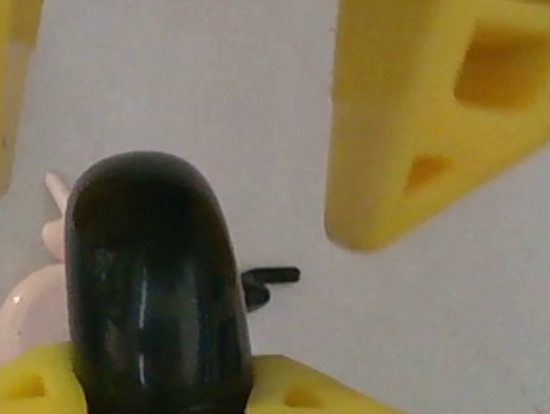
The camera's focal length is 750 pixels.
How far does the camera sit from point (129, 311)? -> Its depth is about 2.9 inches.
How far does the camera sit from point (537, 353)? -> Its depth is about 13.3 inches.
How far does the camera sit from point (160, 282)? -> Its depth is about 3.0 inches.
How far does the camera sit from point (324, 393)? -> Its depth is about 3.3 inches.
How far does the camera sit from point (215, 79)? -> Its depth is about 11.7 inches.
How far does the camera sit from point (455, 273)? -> Its depth is about 12.9 inches.
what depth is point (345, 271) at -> 12.0 inches, roughly.
